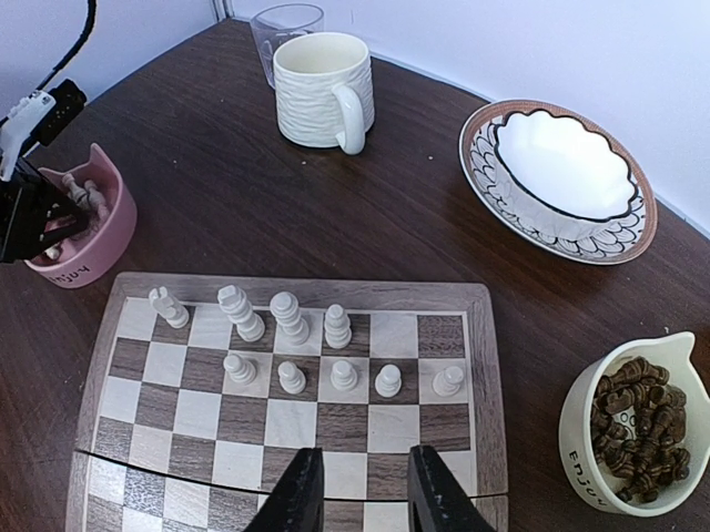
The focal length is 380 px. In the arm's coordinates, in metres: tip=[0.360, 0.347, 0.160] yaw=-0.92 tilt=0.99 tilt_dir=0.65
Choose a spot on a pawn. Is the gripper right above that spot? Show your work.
Pawn: at (240, 368)
Going straight down, the gripper lands at: (368, 472)
Error right in the picture: about -0.077 m
Error up in the picture: about 0.060 m
Picture right, in the arm's axes = (cos(yaw), sin(yaw)) = (cos(-0.92), sin(-0.92)) = (0.606, -0.796)
Picture up, in the arm's axes = (-sin(yaw), cos(yaw)) = (0.796, 0.606)
Move = error right * picture right + error up * picture up = -0.077 * (0.606, -0.796) + 0.060 * (0.796, 0.606) = (0.001, 0.098) m
Goal = tip + move = (0.360, 0.347) + (0.001, 0.098) = (0.361, 0.445) m
Length of the move = sqrt(0.001^2 + 0.098^2) = 0.098 m
Lined up (within 0.02 m)? 0.098 >= 0.02, so no
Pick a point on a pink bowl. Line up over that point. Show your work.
Pink bowl: at (87, 257)
Going straight down, the gripper lands at: (368, 472)
Error right in the picture: about -0.234 m
Error up in the picture: about 0.144 m
Picture right, in the arm's axes = (cos(yaw), sin(yaw)) = (cos(-0.92), sin(-0.92)) = (0.606, -0.796)
Picture up, in the arm's axes = (-sin(yaw), cos(yaw)) = (0.796, 0.606)
Move = error right * picture right + error up * picture up = -0.234 * (0.606, -0.796) + 0.144 * (0.796, 0.606) = (-0.027, 0.274) m
Goal = tip + move = (0.360, 0.347) + (-0.027, 0.274) = (0.333, 0.621) m
Length of the move = sqrt((-0.027)^2 + 0.274^2) = 0.275 m
Lined up to begin with (within 0.02 m)? 0.275 >= 0.02, so no
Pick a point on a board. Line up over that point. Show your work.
Board: at (163, 416)
Going straight down, the gripper lands at: (368, 472)
Error right in the picture: about -0.131 m
Error up in the picture: about 0.027 m
Picture right, in the arm's axes = (cos(yaw), sin(yaw)) = (cos(-0.92), sin(-0.92)) = (0.606, -0.796)
Picture up, in the arm's axes = (-sin(yaw), cos(yaw)) = (0.796, 0.606)
Move = error right * picture right + error up * picture up = -0.131 * (0.606, -0.796) + 0.027 * (0.796, 0.606) = (-0.058, 0.121) m
Goal = tip + move = (0.360, 0.347) + (-0.058, 0.121) = (0.302, 0.468) m
Length of the move = sqrt((-0.058)^2 + 0.121^2) = 0.134 m
Lined up to begin with (within 0.02 m)? 0.134 >= 0.02, so no
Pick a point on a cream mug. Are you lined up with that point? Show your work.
Cream mug: at (334, 94)
Going straight down, the gripper lands at: (368, 472)
Error right in the picture: about -0.023 m
Error up in the picture: about 0.282 m
Picture right, in the arm's axes = (cos(yaw), sin(yaw)) = (cos(-0.92), sin(-0.92)) = (0.606, -0.796)
Picture up, in the arm's axes = (-sin(yaw), cos(yaw)) = (0.796, 0.606)
Move = error right * picture right + error up * picture up = -0.023 * (0.606, -0.796) + 0.282 * (0.796, 0.606) = (0.211, 0.189) m
Goal = tip + move = (0.360, 0.347) + (0.211, 0.189) = (0.571, 0.536) m
Length of the move = sqrt(0.211^2 + 0.189^2) = 0.283 m
Lined up (within 0.02 m)? 0.283 >= 0.02, so no
